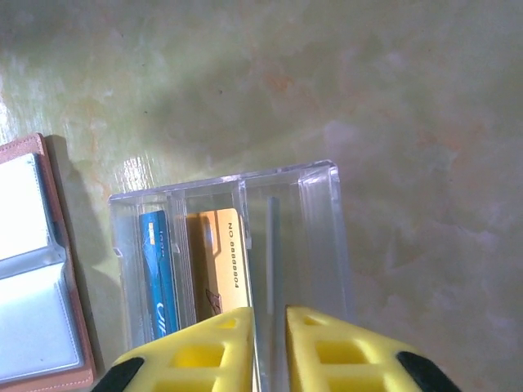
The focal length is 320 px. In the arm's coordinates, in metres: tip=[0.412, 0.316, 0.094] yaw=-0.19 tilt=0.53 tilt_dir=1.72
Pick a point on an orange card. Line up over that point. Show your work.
Orange card: pixel (219, 260)
Going straight down, the gripper lands at: (296, 275)
Error right in the picture ≈ -0.027 m
Error up in the picture ≈ 0.013 m
Picture right, in the arm's axes = (cos(yaw), sin(yaw)) = (cos(-0.19), sin(-0.19)) = (0.982, -0.189)
Picture up, in the arm's axes = (-sin(yaw), cos(yaw)) = (0.189, 0.982)
Move = error right × picture right + error up × picture up = -0.027 × (0.982, -0.189) + 0.013 × (0.189, 0.982) = (-0.024, 0.018) m
Goal = tip + move = (0.412, 0.316) + (-0.024, 0.018) = (0.388, 0.334) m
Distance to move = √((-0.024)² + 0.018²) = 0.030 m
Lined up to begin with (within 0.02 m)? 0.030 ≥ 0.02, so no
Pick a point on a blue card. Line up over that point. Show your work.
Blue card: pixel (159, 269)
Going straight down, the gripper lands at: (296, 275)
Error right in the picture ≈ -0.060 m
Error up in the picture ≈ 0.008 m
Picture right, in the arm's axes = (cos(yaw), sin(yaw)) = (cos(-0.19), sin(-0.19)) = (0.982, -0.189)
Picture up, in the arm's axes = (-sin(yaw), cos(yaw)) = (0.189, 0.982)
Move = error right × picture right + error up × picture up = -0.060 × (0.982, -0.189) + 0.008 × (0.189, 0.982) = (-0.057, 0.019) m
Goal = tip + move = (0.412, 0.316) + (-0.057, 0.019) = (0.355, 0.335) m
Distance to move = √((-0.057)² + 0.019²) = 0.060 m
Lined up to begin with (within 0.02 m)? 0.060 ≥ 0.02, so no
